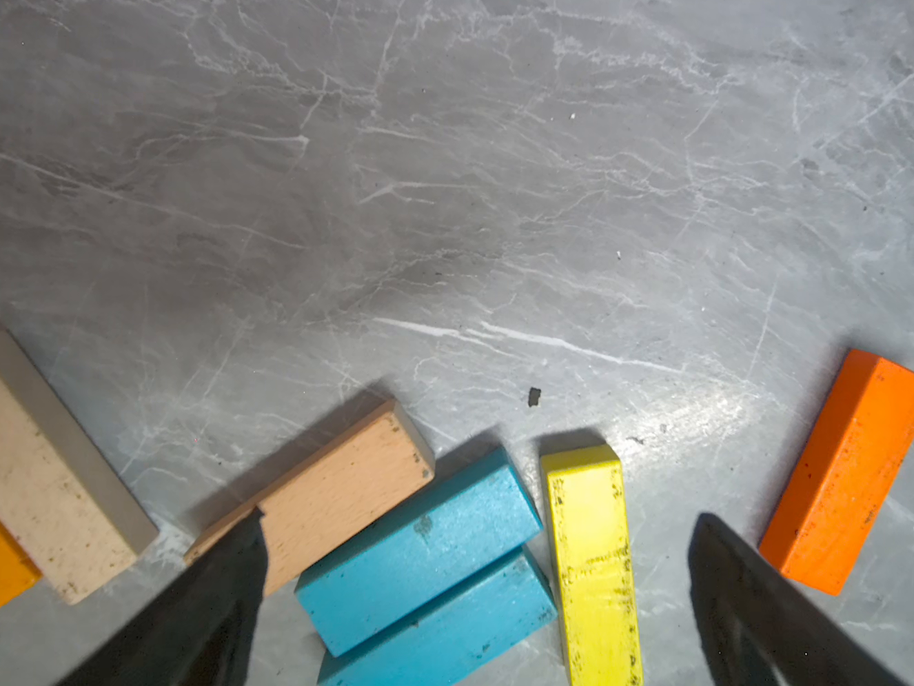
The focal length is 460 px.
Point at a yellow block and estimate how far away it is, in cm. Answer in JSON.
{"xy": [586, 480], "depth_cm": 17.3}
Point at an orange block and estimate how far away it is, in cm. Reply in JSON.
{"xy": [875, 408], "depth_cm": 18.0}
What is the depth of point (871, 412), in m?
0.18
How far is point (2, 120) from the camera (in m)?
0.16
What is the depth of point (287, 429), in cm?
17.6
